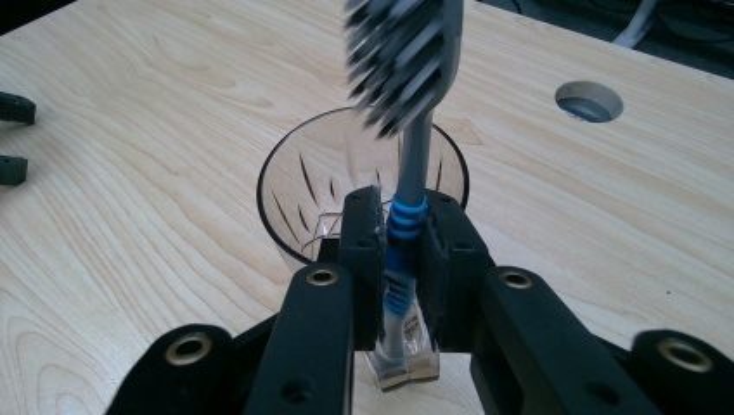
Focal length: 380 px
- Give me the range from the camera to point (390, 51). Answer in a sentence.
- From where the picture was taken, point (390, 51) is about 7cm away.
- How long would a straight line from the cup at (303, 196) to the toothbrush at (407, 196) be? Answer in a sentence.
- Taking depth into account, the cup at (303, 196) and the toothbrush at (407, 196) are 9cm apart.
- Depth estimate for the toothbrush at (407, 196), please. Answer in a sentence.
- The toothbrush at (407, 196) lies at roughly 9cm from the camera.
